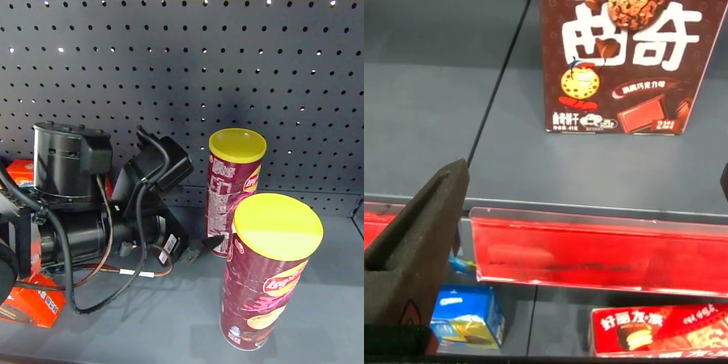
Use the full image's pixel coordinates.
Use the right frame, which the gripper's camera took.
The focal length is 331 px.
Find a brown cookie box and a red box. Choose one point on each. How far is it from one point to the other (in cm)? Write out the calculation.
Brown cookie box: pixel (630, 61), depth: about 18.4 cm
Red box: pixel (688, 328), depth: about 45.5 cm
Gap in the image plane: about 29.9 cm
Depth gap = 45.5 - 18.4 = 27.1 cm
Distance = sqrt(gap in the image plane^2 + depth gap^2) = sqrt(29.9^2 + 27.1^2) = 40.4 cm
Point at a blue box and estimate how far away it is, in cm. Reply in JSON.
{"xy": [468, 315], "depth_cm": 52.1}
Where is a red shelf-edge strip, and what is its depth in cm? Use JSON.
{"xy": [656, 258], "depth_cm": 18.8}
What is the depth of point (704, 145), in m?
0.217
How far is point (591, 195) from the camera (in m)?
0.193
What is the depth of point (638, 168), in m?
0.205
